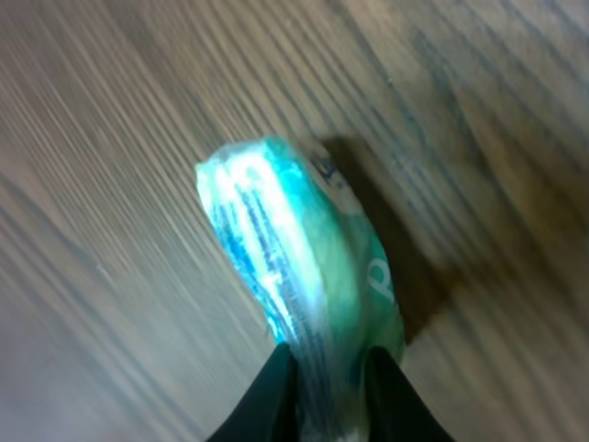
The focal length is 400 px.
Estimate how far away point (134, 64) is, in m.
0.152
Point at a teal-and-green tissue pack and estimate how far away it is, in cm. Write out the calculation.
Position in the image: (296, 235)
Edges: (256, 141), (363, 390)
Apparent span = √((363 - 256)² + (390 - 141)²) = 271 px
Physical span ≈ 6.2 cm
Depth = focal length · physical span / apparent span = 400 · 6.2 / 271 = 9.2 cm
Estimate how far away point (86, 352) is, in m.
0.191
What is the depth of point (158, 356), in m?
0.175
